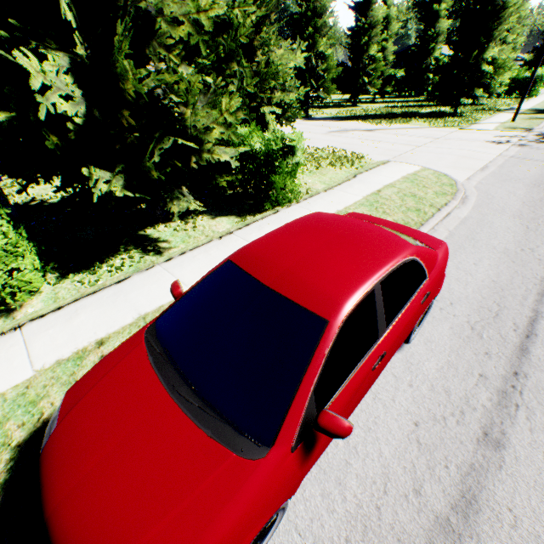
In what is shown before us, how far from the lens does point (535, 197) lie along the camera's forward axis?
7820 mm

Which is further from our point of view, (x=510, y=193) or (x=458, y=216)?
(x=510, y=193)

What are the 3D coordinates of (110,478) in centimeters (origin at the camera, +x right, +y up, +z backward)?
(-103, -133, -175)

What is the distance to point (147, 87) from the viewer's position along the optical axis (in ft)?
14.7

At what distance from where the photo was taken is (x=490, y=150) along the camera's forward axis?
1234 cm

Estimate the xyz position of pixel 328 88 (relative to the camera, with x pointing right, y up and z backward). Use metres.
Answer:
(4.65, 15.08, -22.39)

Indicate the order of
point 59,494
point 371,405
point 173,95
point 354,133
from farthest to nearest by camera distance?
1. point 354,133
2. point 173,95
3. point 371,405
4. point 59,494

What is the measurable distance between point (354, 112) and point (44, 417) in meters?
29.7

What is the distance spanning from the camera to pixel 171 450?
180 centimetres

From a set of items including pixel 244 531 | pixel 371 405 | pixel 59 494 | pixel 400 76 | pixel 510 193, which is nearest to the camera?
pixel 244 531

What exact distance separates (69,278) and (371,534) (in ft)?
19.3

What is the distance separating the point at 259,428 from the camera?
6.01 feet

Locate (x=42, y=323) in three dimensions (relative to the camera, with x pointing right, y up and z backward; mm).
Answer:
(-3464, -778, -4113)

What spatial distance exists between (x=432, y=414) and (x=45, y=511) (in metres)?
3.45

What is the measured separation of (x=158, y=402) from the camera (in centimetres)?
204

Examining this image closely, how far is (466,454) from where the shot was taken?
267cm

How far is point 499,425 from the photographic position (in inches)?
113

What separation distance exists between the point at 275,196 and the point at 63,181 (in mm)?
4883

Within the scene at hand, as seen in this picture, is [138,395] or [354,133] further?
[354,133]

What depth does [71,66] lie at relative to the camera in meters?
4.03

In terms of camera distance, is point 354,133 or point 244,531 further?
point 354,133

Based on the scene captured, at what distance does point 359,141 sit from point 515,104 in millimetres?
25085

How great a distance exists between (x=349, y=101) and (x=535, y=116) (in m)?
17.4
